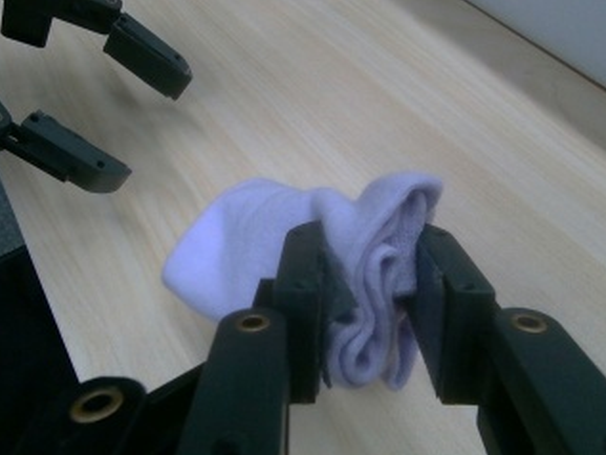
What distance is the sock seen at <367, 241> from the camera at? 88 mm.
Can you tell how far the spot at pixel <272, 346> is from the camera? 63 mm.
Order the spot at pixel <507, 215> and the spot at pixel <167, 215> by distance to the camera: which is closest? The spot at pixel <507, 215>.
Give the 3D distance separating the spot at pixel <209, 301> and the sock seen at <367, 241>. 49 mm.
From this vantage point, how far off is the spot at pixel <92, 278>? 189 mm.
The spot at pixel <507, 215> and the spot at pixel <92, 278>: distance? 183 mm.
